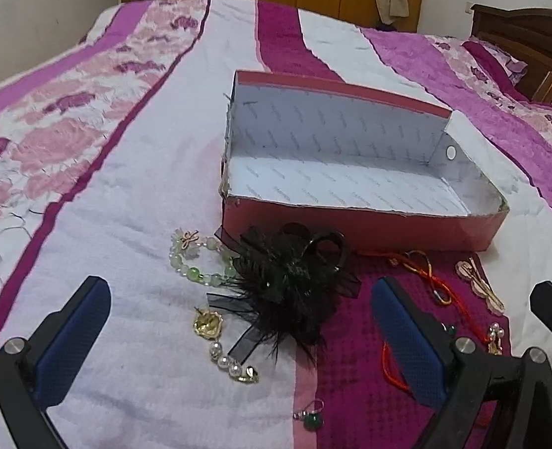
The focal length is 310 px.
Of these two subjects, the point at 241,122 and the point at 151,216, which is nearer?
the point at 151,216

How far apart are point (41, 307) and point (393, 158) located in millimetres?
390

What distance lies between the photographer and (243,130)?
12.54 inches

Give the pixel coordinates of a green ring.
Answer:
(310, 417)

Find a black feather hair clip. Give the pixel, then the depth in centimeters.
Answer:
(287, 286), 16.3 centimeters

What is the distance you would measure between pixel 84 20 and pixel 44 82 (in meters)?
2.168

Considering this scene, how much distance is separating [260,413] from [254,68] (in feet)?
1.983

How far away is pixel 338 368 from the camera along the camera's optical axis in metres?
0.162

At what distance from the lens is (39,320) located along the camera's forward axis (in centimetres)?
14.1

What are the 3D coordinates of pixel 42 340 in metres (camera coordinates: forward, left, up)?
(0.061, 0.062, -0.034)

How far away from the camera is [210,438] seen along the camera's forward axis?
0.124 metres

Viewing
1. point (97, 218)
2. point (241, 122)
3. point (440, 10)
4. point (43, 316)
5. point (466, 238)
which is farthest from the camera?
point (440, 10)

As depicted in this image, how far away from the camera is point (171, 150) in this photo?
297 mm

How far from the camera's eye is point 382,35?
108.5 cm

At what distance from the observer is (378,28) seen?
2.138 metres

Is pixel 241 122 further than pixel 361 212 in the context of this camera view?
Yes

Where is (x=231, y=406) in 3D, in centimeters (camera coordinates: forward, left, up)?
(13.9, 2.0, -9.6)

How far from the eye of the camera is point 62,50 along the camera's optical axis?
1.574 metres

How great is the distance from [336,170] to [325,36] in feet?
3.099

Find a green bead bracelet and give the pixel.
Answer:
(193, 261)

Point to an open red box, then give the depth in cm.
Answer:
(362, 221), 20.3 cm
